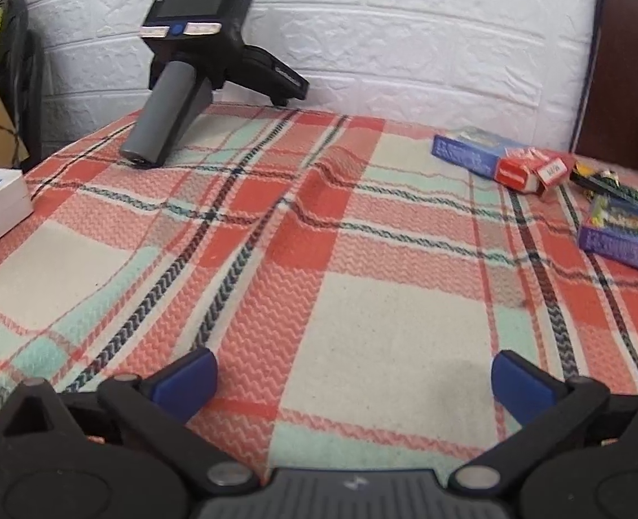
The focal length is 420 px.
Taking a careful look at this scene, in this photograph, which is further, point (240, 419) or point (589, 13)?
point (589, 13)

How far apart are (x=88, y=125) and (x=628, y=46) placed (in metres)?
0.672

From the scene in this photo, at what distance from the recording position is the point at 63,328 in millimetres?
160

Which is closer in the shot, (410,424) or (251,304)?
(410,424)

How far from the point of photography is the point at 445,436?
0.127 m

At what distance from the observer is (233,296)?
180mm

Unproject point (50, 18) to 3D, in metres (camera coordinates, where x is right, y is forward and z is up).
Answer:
(-0.385, 0.429, 0.331)

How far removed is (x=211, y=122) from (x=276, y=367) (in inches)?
11.16

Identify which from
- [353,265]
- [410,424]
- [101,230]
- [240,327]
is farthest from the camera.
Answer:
[101,230]

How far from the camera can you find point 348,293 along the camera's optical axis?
186 millimetres

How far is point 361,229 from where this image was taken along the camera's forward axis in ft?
0.746

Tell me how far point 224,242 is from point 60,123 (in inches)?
19.12

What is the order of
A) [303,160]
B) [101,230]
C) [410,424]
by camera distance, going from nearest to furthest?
[410,424] → [101,230] → [303,160]

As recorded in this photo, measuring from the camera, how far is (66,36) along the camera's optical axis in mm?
442

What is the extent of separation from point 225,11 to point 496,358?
0.309 metres

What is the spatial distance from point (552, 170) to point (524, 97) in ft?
0.507

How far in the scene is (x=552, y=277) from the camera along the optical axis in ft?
0.630

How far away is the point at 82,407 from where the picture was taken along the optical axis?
0.262 ft

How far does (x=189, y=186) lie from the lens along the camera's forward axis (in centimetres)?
26.5

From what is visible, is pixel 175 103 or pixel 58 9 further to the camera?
pixel 58 9

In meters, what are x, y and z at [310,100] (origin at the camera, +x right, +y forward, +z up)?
(-0.011, 0.437, 0.172)

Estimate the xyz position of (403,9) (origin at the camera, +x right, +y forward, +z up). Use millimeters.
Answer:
(79, 361, 249)

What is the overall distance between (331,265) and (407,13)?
0.305 m
